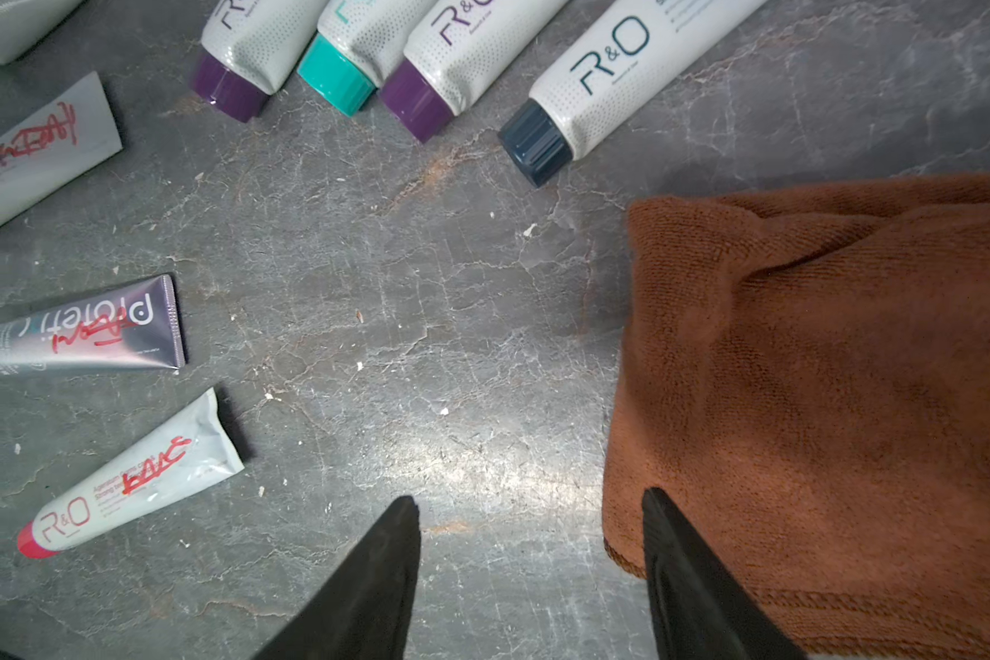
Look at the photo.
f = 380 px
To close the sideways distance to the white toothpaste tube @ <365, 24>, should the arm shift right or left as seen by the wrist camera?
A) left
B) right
A
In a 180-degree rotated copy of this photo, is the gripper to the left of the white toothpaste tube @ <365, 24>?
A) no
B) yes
B
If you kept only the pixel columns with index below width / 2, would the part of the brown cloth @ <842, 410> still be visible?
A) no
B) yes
A
